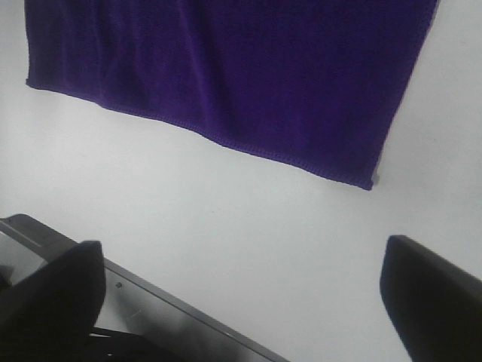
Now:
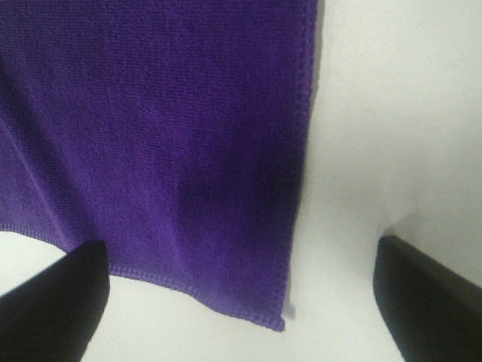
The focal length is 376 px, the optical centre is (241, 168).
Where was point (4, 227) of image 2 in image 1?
[153, 116]
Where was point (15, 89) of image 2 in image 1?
[203, 11]
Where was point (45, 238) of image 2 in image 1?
[189, 126]
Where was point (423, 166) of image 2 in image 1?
out of view
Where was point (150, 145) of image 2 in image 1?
[299, 56]
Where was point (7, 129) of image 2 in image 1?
[187, 39]
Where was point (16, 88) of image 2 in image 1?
[205, 10]
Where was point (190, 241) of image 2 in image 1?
[311, 127]
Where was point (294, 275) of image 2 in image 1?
[384, 152]
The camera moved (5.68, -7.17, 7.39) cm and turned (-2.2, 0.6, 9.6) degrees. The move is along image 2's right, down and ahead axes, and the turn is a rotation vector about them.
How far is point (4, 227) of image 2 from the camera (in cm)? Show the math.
Same point in image 1: (153, 116)
Lens distortion: small
With the camera's turn undone = (153, 116) rotated by (2.2, -0.6, -9.6) degrees = (140, 117)
Parallax in x = 140 - 4 = 136 px
Pixels from centre = 140 - 241 = -101 px
Depth = (focal length × move right - pixels from centre × move ahead) / parallax = (376 × 5.68 - (-101) × 7.39) / 136 = (2135.68 - (-746.39)) / 136 = 2882.07 / 136 = 21.2 cm
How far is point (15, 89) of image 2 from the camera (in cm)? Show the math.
Same point in image 1: (203, 11)
Lens distortion: small
With the camera's turn undone = (203, 11) rotated by (2.2, -0.6, -9.6) degrees = (171, 3)
Parallax in x = 171 - 15 = 156 px
Pixels from centre = 171 - 241 = -70 px
Depth = (focal length × move right - pixels from centre × move ahead) / parallax = (376 × 5.68 - (-70) × 7.39) / 156 = (2135.68 - (-517.3)) / 156 = 2652.98 / 156 = 17.0 cm
